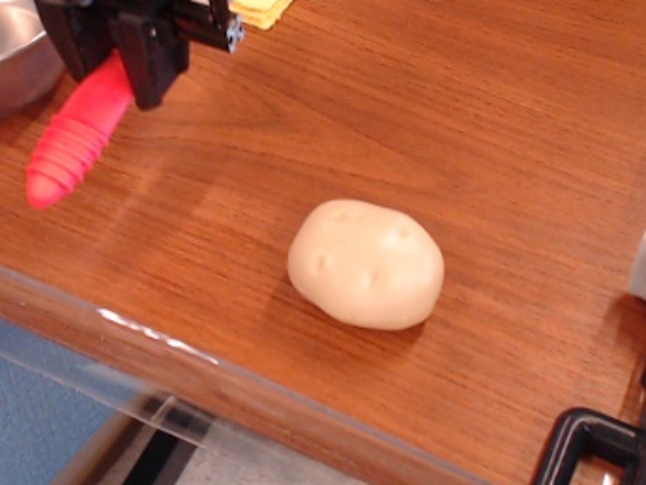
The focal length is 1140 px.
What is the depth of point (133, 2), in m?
0.384
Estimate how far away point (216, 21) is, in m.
0.379
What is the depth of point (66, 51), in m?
0.416
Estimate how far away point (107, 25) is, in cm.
42.7
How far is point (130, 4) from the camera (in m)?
0.384
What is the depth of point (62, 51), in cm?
41.8
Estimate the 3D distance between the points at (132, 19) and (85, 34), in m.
0.040
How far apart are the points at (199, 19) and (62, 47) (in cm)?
6.3
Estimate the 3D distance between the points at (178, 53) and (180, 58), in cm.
0.3
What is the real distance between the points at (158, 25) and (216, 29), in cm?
2.1
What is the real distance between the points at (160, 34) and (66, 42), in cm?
4.3
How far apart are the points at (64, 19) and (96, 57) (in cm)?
2.9
